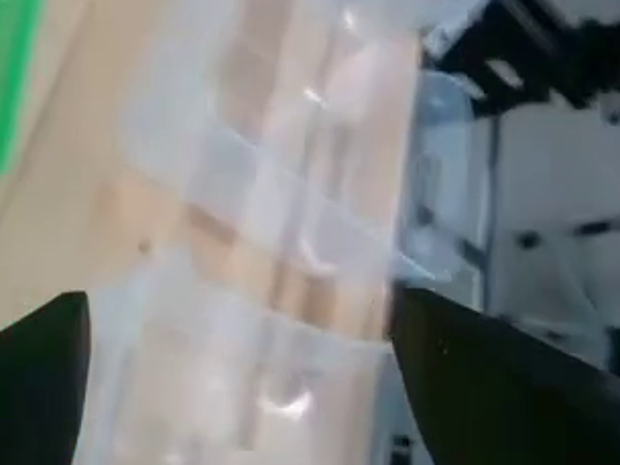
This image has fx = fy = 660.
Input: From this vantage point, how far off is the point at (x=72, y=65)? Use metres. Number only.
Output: 0.315
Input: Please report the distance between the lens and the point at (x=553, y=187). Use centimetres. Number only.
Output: 278.0
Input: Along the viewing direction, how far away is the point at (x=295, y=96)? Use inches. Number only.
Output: 17.4
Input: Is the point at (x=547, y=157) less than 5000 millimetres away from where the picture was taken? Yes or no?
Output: Yes.
